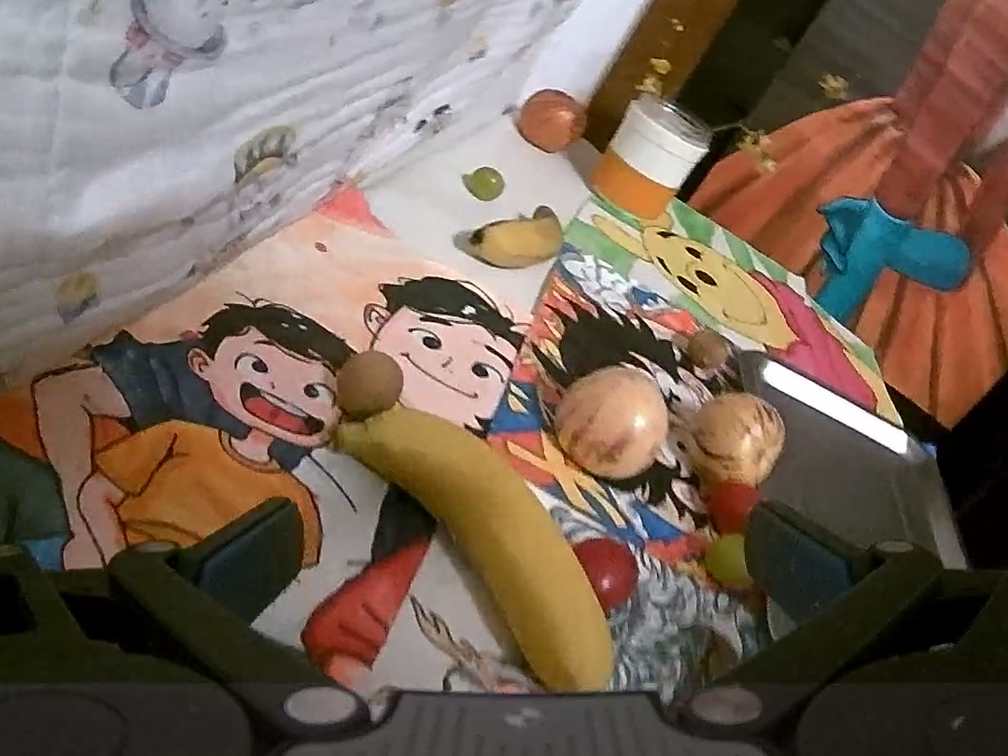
If you scatter-plot the objects' pixel coordinates on matplotlib's default y-up axes without inverting them, which of the green grape at (483, 180) or the banana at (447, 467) is plotted lower? the green grape
Picture this frame reflected across its vertical center line. On which side of the tan ball-shaped fruit at (612, 413), right or left, does the banana land? right
If the camera's far clipping plane were pulled steadily inward, which of the banana or the green grape at (483, 180) would get clipped first? the green grape
If the tan ball-shaped fruit at (612, 413) is dragged toward the banana, which side of the tan ball-shaped fruit at (612, 413) trails, left or right? right
Suppose a laser rangefinder on the camera measures both. Which reflection returns sooner, the banana or the green grape at (483, 180)? the banana
